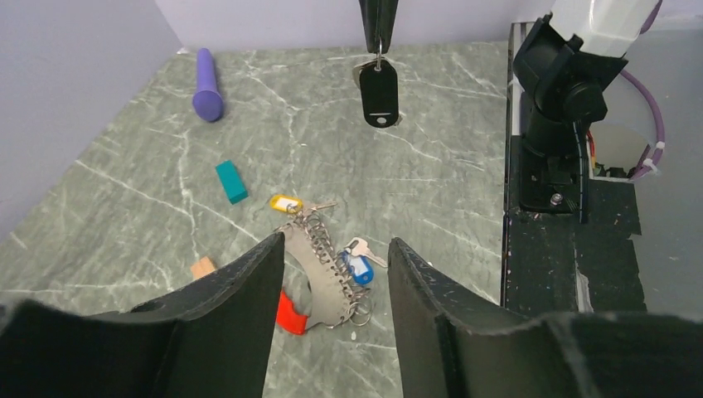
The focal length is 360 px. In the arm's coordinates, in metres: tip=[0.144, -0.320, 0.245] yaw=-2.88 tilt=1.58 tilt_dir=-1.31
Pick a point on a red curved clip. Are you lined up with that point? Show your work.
Red curved clip: at (291, 321)
Spot straight below the gripper: (394, 378)
Offset right in the picture ≈ -0.100 m
Offset up in the picture ≈ 0.055 m
Picture right, in the arm's axes = (cos(yaw), sin(yaw)) = (cos(-2.88), sin(-2.88)) = (-0.966, -0.259)
Picture up, in the arm's axes = (-sin(yaw), cos(yaw)) = (0.259, -0.966)
Move = offset right * picture right + offset up * picture up = -0.100 * (-0.966, -0.259) + 0.055 * (0.259, -0.966) = (0.111, -0.027) m
Goal = tip + move = (0.144, -0.320) + (0.111, -0.027) = (0.255, -0.347) m
Distance to move = sqrt(0.111^2 + (-0.027)^2) = 0.114 m
Lined up (within 0.02 m)? 0.114 >= 0.02, so no
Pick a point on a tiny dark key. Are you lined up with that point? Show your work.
Tiny dark key: at (376, 80)
Spot straight below the gripper: (394, 378)
Offset right in the picture ≈ 0.023 m (as if seen from straight overhead; perspective puts the point's pixel left of the landing spot)
Offset up in the picture ≈ 0.100 m
Picture right, in the arm's axes = (cos(yaw), sin(yaw)) = (cos(-2.88), sin(-2.88)) = (-0.966, -0.259)
Picture up, in the arm's axes = (-sin(yaw), cos(yaw)) = (0.259, -0.966)
Move = offset right * picture right + offset up * picture up = 0.023 * (-0.966, -0.259) + 0.100 * (0.259, -0.966) = (0.004, -0.103) m
Goal = tip + move = (0.144, -0.320) + (0.004, -0.103) = (0.148, -0.423) m
Distance to move = sqrt(0.004^2 + (-0.103)^2) = 0.103 m
Lined up (within 0.02 m)? 0.103 >= 0.02, so no
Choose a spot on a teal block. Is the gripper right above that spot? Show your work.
Teal block: at (228, 174)
Spot straight below the gripper: (394, 378)
Offset right in the picture ≈ -0.217 m
Offset up in the picture ≈ 0.269 m
Picture right, in the arm's axes = (cos(yaw), sin(yaw)) = (cos(-2.88), sin(-2.88)) = (-0.966, -0.259)
Picture up, in the arm's axes = (-sin(yaw), cos(yaw)) = (0.259, -0.966)
Move = offset right * picture right + offset up * picture up = -0.217 * (-0.966, -0.259) + 0.269 * (0.259, -0.966) = (0.279, -0.204) m
Goal = tip + move = (0.144, -0.320) + (0.279, -0.204) = (0.423, -0.524) m
Distance to move = sqrt(0.279^2 + (-0.204)^2) = 0.346 m
Lined up (within 0.02 m)? 0.346 >= 0.02, so no
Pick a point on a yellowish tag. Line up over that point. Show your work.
Yellowish tag: at (284, 203)
Spot straight below the gripper: (394, 378)
Offset right in the picture ≈ -0.128 m
Offset up in the picture ≈ 0.213 m
Picture right, in the arm's axes = (cos(yaw), sin(yaw)) = (cos(-2.88), sin(-2.88)) = (-0.966, -0.259)
Picture up, in the arm's axes = (-sin(yaw), cos(yaw)) = (0.259, -0.966)
Move = offset right * picture right + offset up * picture up = -0.128 * (-0.966, -0.259) + 0.213 * (0.259, -0.966) = (0.179, -0.173) m
Goal = tip + move = (0.144, -0.320) + (0.179, -0.173) = (0.323, -0.493) m
Distance to move = sqrt(0.179^2 + (-0.173)^2) = 0.249 m
Lined up before the move (within 0.02 m)? 0.249 >= 0.02, so no
